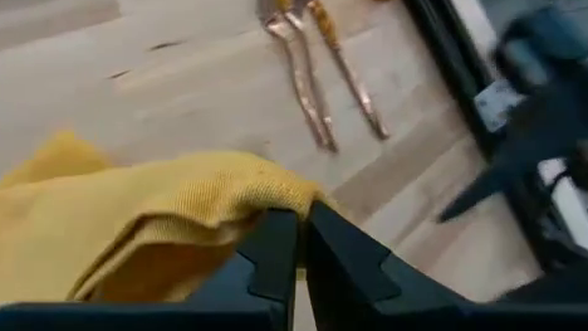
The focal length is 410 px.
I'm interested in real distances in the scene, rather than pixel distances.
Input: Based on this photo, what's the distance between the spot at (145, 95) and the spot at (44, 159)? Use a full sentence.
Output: The Euclidean distance from the spot at (145, 95) to the spot at (44, 159) measures 3.6 in.
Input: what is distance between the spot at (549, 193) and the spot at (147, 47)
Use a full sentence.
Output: Measured in 3D, the distance from the spot at (549, 193) to the spot at (147, 47) is 21.7 in.
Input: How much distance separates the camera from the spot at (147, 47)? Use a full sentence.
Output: The spot at (147, 47) is at a depth of 12.9 in.
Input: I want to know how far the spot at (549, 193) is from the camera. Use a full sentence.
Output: The estimated depth of the spot at (549, 193) from the camera is 23.0 in.
